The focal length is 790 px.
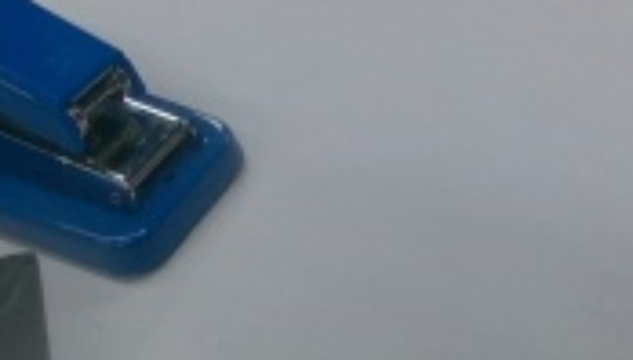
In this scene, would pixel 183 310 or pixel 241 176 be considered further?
pixel 241 176

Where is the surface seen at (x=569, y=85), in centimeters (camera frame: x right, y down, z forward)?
(7.0, -2.6, 21.8)

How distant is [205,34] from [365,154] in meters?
0.076

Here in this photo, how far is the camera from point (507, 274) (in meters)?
0.174

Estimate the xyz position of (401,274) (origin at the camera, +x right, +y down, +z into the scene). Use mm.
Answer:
(19, 21, 176)

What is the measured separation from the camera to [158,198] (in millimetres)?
185

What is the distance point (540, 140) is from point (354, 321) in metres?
0.073

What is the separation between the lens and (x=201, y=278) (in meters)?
0.181

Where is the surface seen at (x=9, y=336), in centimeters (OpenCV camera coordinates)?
(-3.2, 1.7, 8.3)

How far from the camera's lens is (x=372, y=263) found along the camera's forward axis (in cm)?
17.9

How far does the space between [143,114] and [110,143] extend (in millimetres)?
12

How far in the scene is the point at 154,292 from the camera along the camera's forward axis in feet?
0.589

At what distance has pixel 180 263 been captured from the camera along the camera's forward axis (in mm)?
185

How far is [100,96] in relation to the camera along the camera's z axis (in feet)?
0.598

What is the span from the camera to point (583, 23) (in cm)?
23.7

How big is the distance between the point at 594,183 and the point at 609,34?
0.063 meters

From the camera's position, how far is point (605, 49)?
228 millimetres

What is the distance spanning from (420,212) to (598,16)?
0.096 meters

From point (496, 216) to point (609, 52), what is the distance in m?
0.073
